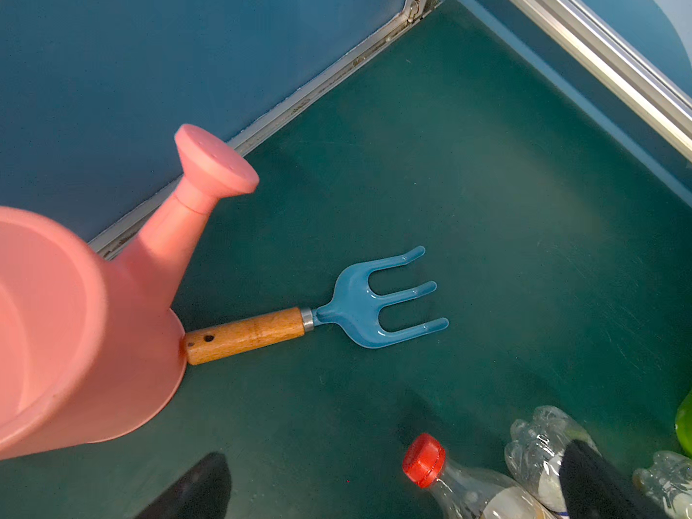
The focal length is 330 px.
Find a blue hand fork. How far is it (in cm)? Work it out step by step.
Position in the image: (363, 306)
Edge pixels: (188, 357), (436, 286)
Apparent size = sqrt((436 - 188)**2 + (357 - 286)**2) = 258 px
Actual size ~ 19.7 cm
Depth = focal length * actual size / apparent size = 330 * 19.7 / 258 = 25.2 cm
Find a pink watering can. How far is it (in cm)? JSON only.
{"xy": [29, 338], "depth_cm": 12.2}
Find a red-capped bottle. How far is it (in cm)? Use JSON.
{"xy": [424, 453], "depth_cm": 21.9}
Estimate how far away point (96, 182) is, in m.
0.239
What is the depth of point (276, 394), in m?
0.245
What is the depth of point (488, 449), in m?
0.274
